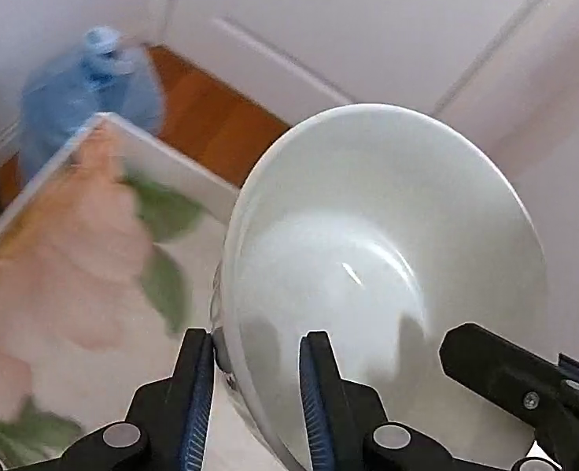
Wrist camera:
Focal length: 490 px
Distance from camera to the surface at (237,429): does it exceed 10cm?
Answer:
yes
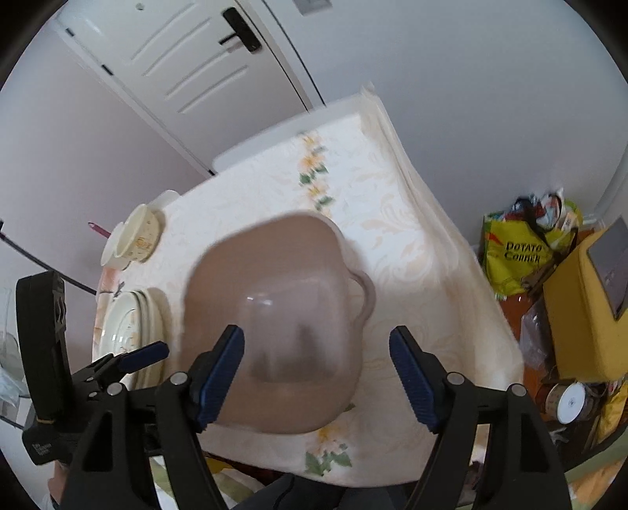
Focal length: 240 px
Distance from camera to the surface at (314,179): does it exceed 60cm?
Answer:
no
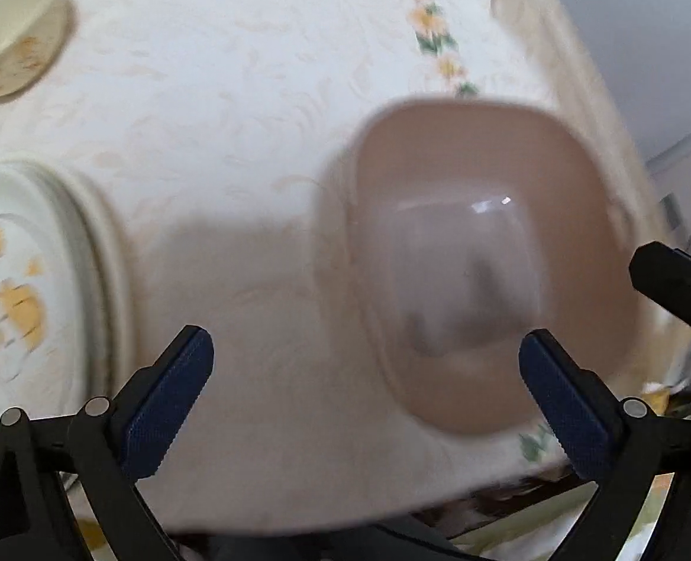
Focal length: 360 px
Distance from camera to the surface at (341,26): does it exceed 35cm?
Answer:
no
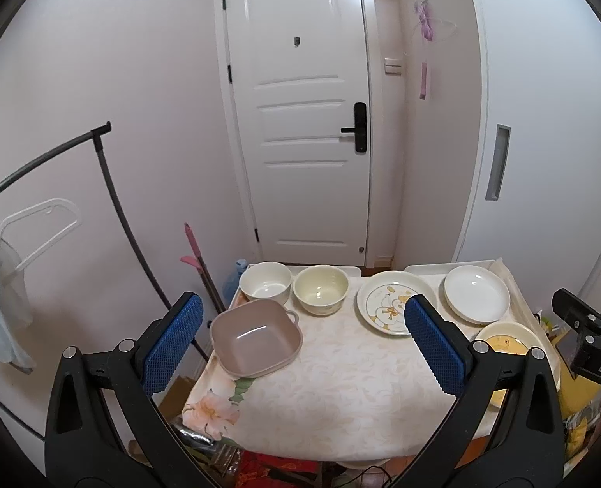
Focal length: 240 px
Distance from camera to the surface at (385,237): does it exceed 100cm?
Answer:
yes
